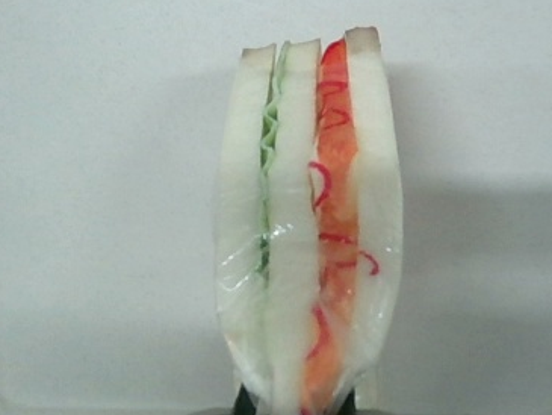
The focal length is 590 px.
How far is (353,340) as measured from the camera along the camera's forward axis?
13.1 centimetres

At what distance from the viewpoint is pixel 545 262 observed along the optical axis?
24.4cm

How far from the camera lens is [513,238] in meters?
0.244

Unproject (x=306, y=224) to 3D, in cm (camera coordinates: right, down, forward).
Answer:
(0.7, 0.4, 13.9)

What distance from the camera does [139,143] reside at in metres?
0.261

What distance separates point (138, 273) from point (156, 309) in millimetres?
19

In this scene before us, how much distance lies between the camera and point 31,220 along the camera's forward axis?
0.906 ft

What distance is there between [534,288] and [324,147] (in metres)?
0.153

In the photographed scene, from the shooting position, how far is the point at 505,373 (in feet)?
0.846

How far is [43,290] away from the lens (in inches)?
11.14

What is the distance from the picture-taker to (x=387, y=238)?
13.6cm

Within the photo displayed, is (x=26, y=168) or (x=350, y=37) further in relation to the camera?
(x=26, y=168)

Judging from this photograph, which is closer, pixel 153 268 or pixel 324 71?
pixel 324 71

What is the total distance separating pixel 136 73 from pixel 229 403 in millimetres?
155

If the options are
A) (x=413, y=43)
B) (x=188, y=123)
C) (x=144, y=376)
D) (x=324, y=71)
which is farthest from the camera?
(x=144, y=376)

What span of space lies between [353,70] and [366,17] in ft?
0.280

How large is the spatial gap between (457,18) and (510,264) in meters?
0.107

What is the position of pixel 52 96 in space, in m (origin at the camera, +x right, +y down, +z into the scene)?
(-0.094, -0.048, 0.262)

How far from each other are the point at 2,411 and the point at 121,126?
0.497 feet

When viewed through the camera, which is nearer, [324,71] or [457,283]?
[324,71]

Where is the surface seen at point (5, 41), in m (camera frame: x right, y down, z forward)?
(-0.113, -0.070, 0.260)

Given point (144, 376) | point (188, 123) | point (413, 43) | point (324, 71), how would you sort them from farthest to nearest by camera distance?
1. point (144, 376)
2. point (188, 123)
3. point (413, 43)
4. point (324, 71)

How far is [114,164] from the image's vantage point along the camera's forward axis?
26.5 cm
